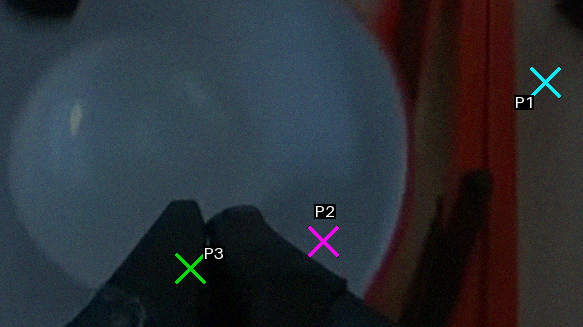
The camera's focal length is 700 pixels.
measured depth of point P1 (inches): 12
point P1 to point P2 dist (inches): 8
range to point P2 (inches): 6
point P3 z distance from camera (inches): 3
